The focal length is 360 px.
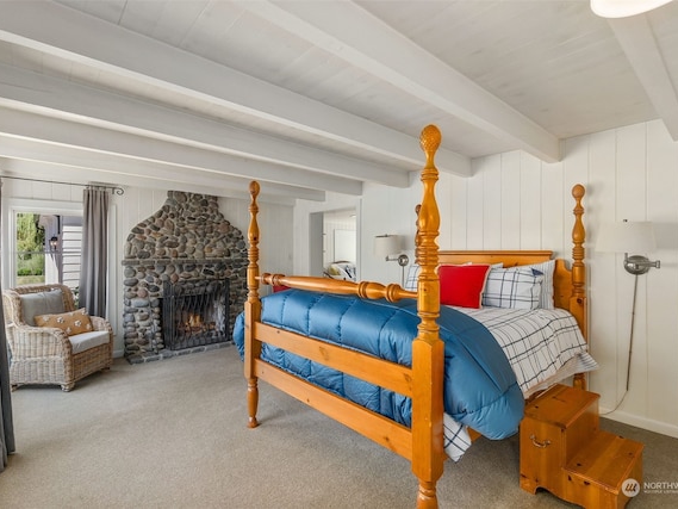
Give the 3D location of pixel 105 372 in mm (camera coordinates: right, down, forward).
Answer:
(-2472, 1248, 3720)

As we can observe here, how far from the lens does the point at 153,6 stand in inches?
52.9

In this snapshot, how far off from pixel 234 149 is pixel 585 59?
6.97 feet

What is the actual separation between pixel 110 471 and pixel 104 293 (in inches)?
103

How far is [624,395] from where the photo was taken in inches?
110

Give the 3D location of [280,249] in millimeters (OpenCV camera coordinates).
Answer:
(-959, -76, 5822)

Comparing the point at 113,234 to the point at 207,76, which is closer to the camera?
the point at 207,76

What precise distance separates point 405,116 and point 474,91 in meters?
0.54

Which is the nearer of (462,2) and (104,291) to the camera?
(462,2)

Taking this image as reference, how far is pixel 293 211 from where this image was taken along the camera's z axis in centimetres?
594

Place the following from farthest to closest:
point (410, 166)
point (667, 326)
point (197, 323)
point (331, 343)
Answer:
point (197, 323)
point (410, 166)
point (667, 326)
point (331, 343)

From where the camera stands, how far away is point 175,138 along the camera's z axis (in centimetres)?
231

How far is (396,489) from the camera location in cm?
195

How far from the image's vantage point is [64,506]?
177 centimetres

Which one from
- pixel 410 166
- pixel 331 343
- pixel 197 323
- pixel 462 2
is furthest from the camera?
pixel 197 323

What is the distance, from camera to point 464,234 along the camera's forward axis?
3695mm

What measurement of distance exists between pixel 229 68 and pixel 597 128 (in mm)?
2673

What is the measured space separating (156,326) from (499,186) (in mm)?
4191

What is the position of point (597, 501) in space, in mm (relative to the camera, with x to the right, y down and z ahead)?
(1206, 1153, 1713)

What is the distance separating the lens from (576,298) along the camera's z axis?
9.51 ft

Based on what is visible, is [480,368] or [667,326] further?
[667,326]

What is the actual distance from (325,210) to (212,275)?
1.88m

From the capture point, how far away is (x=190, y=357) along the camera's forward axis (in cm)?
435
